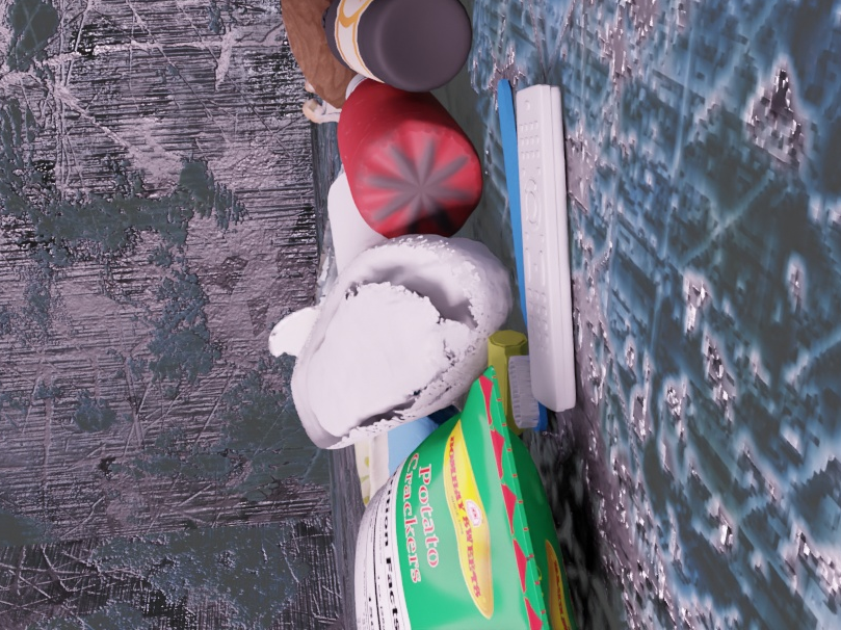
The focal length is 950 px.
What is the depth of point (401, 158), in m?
0.58
